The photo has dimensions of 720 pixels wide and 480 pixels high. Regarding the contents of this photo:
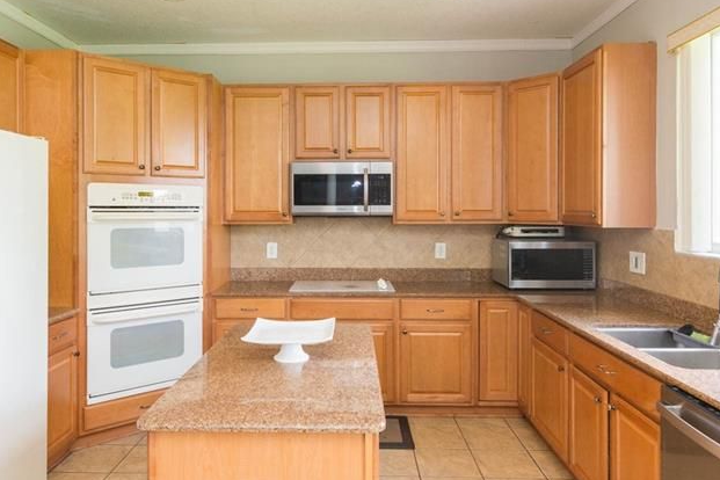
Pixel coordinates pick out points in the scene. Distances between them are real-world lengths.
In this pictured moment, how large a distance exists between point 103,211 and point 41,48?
4.74 feet

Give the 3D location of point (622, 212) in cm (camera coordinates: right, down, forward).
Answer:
(144, -16, 285)

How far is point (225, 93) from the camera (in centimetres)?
349

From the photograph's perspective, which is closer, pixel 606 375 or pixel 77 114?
pixel 606 375

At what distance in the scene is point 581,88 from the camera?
9.88ft

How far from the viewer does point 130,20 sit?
10.6 ft

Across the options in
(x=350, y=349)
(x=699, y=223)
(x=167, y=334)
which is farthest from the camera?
(x=167, y=334)

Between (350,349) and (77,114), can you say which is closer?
(350,349)

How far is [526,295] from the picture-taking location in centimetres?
341

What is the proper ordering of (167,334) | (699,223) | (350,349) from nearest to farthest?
(350,349) < (699,223) < (167,334)

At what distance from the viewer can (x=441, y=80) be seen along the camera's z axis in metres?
3.85

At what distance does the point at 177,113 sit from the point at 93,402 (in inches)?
72.7

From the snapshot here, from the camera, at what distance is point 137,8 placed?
9.95 ft

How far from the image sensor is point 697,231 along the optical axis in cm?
260

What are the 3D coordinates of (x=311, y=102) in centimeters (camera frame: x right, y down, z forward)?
(-36, -100, 354)

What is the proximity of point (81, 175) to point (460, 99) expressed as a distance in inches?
100

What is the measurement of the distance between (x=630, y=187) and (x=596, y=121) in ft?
1.35

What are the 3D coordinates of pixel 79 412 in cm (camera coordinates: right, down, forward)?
(-164, 99, 287)

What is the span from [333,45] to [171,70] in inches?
50.5

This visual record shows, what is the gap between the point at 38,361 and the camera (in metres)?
2.25

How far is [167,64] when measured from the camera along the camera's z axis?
3750 mm

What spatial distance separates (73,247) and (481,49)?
3.18 meters

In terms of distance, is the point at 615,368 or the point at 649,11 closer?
the point at 615,368
